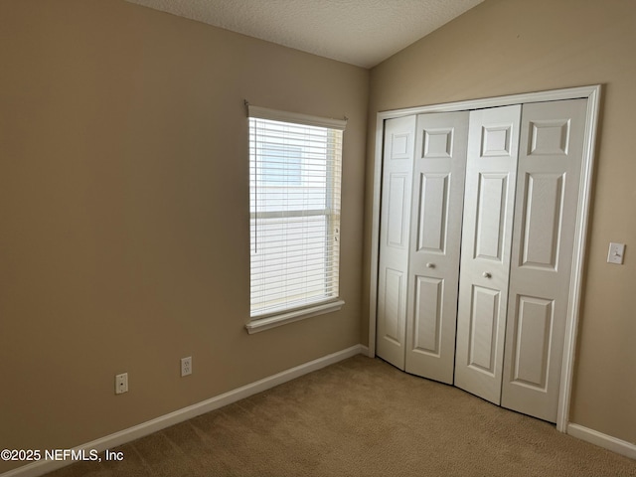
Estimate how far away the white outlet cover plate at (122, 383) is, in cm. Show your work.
Endpoints: (121, 373), (121, 394)
Real size ≈ 11.2 cm
Size in the image = 394 − 373 = 21 px
Focal length ≈ 430 px
Distance = focal length × real size ÷ size in the image = 430 × 11.2 ÷ 21 = 229.3 cm
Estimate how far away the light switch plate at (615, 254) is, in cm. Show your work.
Endpoints: (617, 242), (614, 264)
Real size ≈ 11.7 cm
Size in the image = √((617 − 614)² + (264 − 242)²) = 22 px
Distance = focal length × real size ÷ size in the image = 430 × 11.7 ÷ 22 = 228.7 cm
